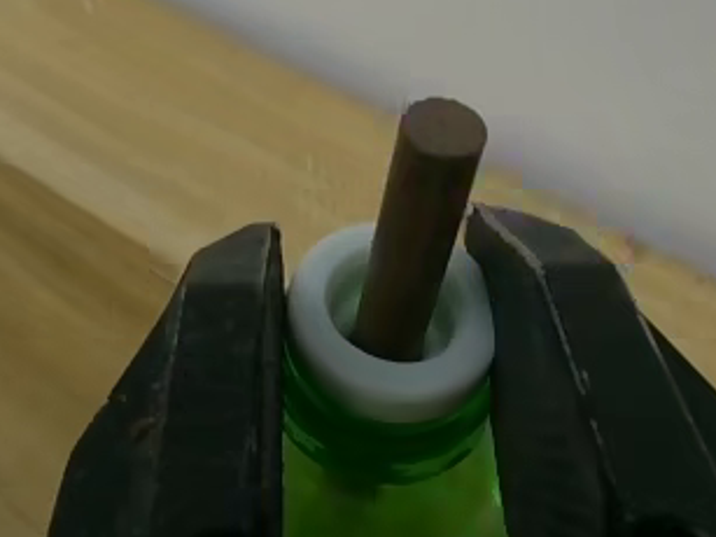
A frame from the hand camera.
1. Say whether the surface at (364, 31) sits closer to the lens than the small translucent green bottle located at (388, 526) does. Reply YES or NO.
NO
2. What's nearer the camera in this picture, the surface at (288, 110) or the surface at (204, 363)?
surface at (204, 363)
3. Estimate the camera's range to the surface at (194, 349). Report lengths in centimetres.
7.3
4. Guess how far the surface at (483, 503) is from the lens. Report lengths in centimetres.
9.6
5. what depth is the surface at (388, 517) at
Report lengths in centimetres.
9.5
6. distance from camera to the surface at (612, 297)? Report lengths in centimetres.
8.0
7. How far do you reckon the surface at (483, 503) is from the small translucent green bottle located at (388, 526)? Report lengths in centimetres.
1.0
